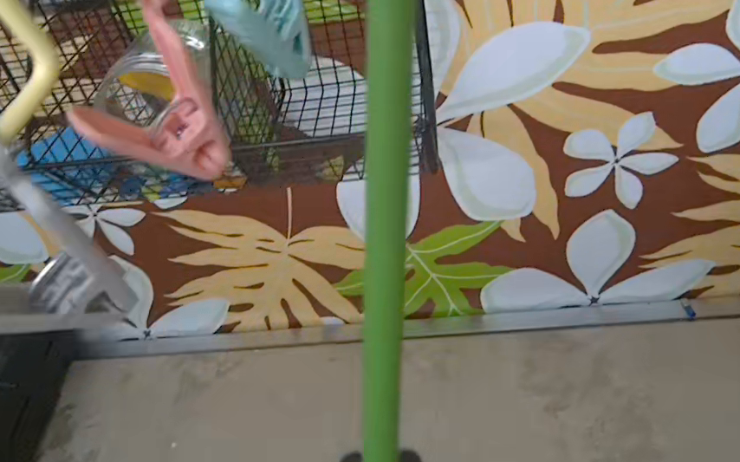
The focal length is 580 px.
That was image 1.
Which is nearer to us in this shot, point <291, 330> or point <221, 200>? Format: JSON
{"value": "point <221, 200>"}
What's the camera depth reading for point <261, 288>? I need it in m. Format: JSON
{"value_m": 0.642}
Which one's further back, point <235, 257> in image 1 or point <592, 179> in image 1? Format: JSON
{"value": "point <235, 257> in image 1"}
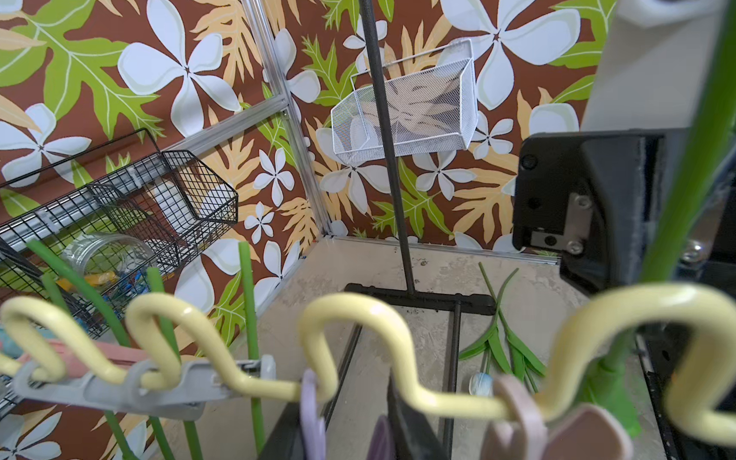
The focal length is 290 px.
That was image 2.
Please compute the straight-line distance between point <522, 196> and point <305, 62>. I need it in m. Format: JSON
{"value_m": 0.665}
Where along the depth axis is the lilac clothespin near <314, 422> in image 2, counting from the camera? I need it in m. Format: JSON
{"value_m": 0.073}
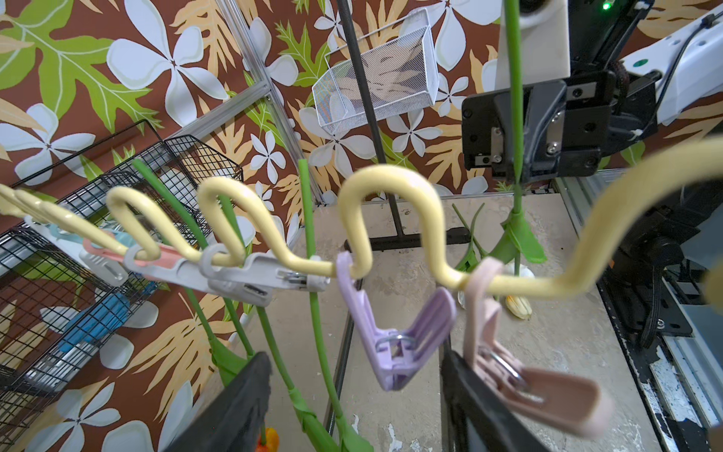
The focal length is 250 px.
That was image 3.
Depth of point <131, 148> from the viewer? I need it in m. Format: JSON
{"value_m": 0.443}
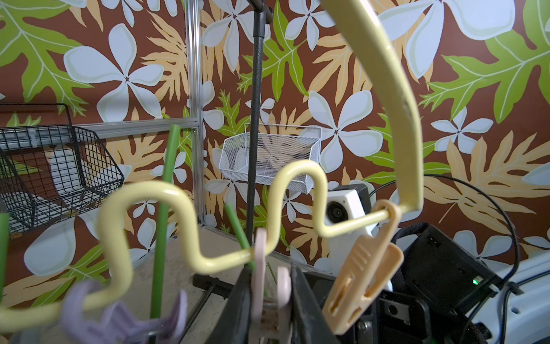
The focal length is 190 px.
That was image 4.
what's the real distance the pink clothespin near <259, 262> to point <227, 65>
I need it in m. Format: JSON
{"value_m": 0.666}
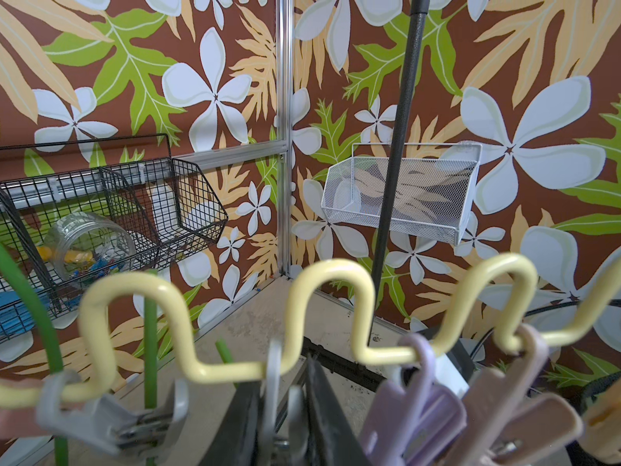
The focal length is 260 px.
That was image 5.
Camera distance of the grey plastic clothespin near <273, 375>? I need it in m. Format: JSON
{"value_m": 0.081}
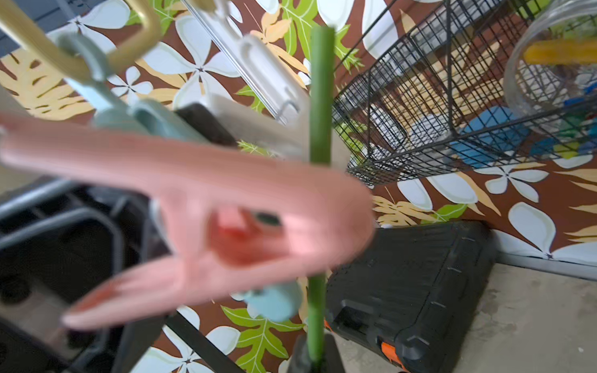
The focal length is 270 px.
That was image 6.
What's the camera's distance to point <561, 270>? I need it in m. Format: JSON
{"value_m": 0.396}
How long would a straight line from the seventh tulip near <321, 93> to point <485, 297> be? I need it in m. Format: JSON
{"value_m": 0.534}
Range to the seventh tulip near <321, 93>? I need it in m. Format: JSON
{"value_m": 0.054}
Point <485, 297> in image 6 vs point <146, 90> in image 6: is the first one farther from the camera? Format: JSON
{"value": false}
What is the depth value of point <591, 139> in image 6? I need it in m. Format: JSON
{"value_m": 0.161}
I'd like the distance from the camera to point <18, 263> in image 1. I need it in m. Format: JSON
{"value_m": 0.641}
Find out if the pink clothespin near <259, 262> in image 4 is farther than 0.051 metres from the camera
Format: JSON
{"value": true}
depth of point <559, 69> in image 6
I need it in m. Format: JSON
{"value_m": 0.211}
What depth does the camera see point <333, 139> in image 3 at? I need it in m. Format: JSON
{"value_m": 0.796}
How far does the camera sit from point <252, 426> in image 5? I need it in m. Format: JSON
{"value_m": 0.069}
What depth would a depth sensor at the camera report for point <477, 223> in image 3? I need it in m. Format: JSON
{"value_m": 0.629}
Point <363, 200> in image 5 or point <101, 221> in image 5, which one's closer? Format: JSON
{"value": "point <101, 221> in image 5"}
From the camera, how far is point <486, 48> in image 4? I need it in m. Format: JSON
{"value_m": 0.383}
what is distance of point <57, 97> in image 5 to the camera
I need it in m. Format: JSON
{"value_m": 0.317}
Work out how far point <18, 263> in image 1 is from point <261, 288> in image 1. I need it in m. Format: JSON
{"value_m": 0.263}
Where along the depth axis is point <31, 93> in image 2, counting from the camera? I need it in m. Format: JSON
{"value_m": 0.348}
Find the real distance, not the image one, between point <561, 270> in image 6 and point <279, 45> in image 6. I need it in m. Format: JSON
{"value_m": 0.646}
